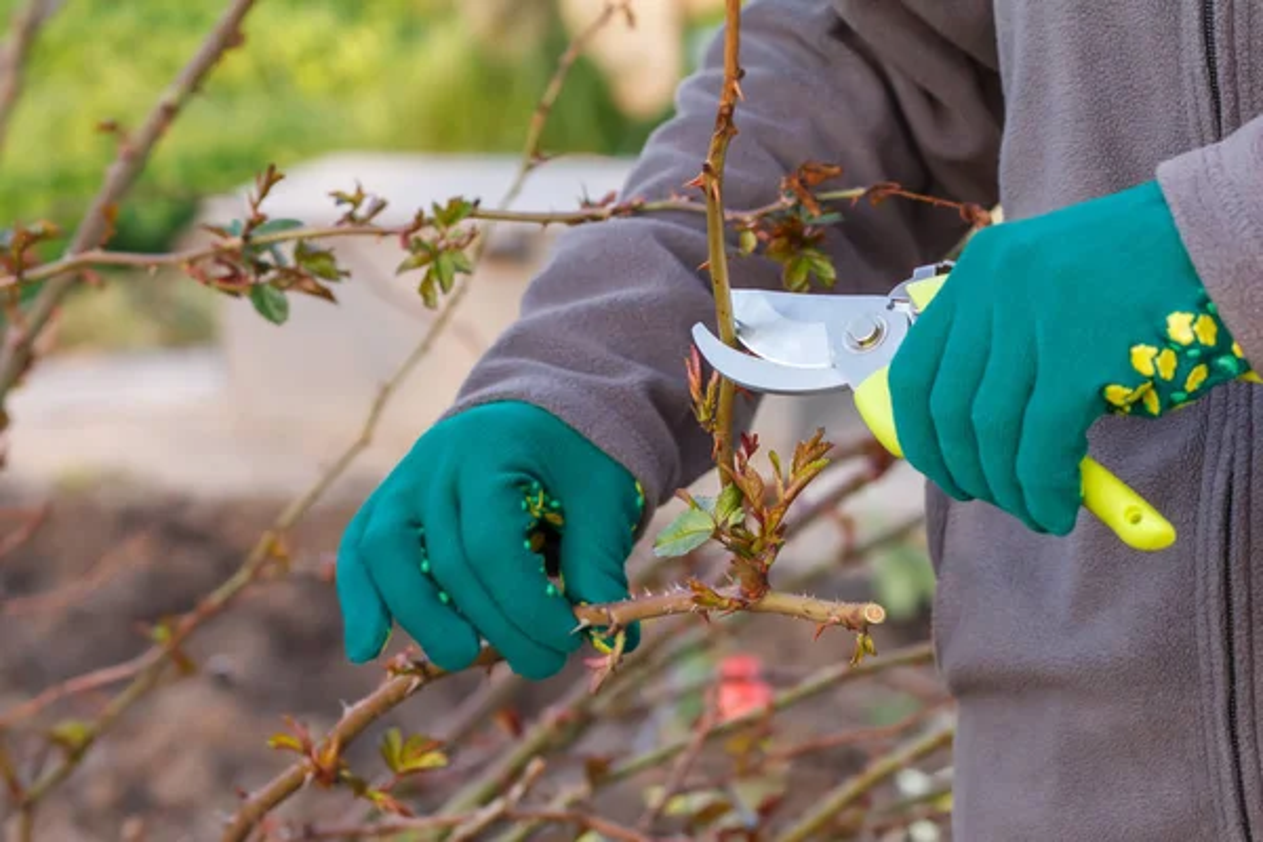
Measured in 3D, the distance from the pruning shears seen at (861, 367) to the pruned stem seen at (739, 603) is 5.0 inches.
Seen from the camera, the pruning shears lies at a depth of 41.0 inches.
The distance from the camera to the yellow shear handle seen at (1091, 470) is 37.3 inches.
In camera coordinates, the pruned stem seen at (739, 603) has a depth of 38.2 inches.
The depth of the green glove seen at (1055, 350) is 36.4 inches.
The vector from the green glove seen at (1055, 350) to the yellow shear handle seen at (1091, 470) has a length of 2.1 inches.
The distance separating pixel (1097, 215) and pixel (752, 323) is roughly 7.5 inches.
